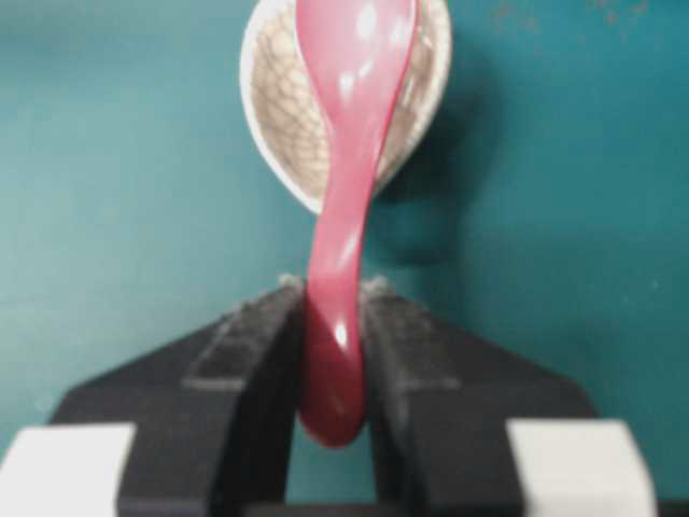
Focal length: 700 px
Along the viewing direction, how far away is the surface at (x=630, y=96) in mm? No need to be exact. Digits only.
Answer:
206
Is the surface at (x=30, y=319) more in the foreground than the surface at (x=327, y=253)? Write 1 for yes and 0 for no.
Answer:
0
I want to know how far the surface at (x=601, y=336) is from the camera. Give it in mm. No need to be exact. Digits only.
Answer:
181
